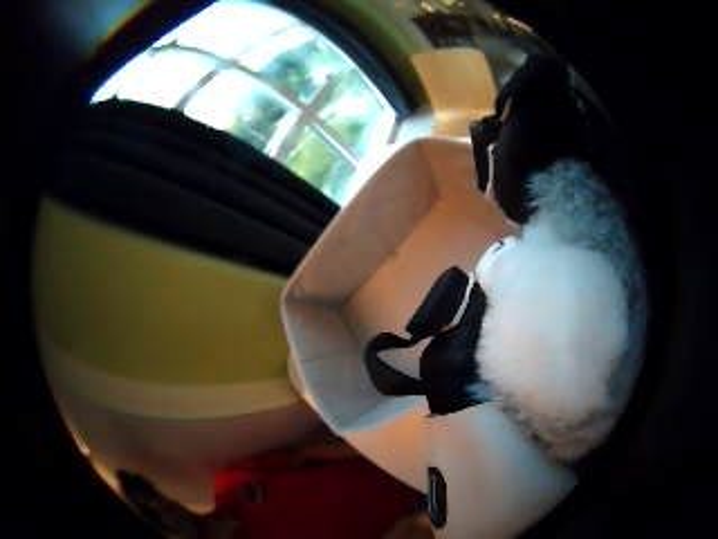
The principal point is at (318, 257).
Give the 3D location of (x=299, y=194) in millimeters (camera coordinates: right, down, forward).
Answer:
(-63, -208, 546)

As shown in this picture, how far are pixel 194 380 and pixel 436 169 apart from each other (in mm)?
783

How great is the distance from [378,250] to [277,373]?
52.3cm

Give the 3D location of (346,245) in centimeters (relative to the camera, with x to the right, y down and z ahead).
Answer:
(5.1, -2.2, 31.7)

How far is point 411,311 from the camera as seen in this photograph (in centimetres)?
29.0

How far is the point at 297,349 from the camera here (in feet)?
0.85

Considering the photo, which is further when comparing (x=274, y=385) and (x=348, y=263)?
(x=274, y=385)

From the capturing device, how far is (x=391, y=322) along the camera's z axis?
12.16 inches

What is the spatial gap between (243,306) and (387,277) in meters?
0.36

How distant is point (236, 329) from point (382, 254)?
0.41m

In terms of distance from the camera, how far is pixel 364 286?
383mm

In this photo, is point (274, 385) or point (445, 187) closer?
point (445, 187)

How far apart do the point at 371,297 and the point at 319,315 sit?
11.7 cm

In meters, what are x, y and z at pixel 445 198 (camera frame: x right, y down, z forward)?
(0.280, -0.131, 0.320)

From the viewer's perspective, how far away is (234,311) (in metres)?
0.42

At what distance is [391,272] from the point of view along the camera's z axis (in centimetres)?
35.2

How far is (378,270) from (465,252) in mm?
184

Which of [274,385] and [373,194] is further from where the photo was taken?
[274,385]

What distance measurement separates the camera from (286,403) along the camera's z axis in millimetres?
422

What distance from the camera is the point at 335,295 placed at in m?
0.37

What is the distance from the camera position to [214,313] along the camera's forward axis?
383mm
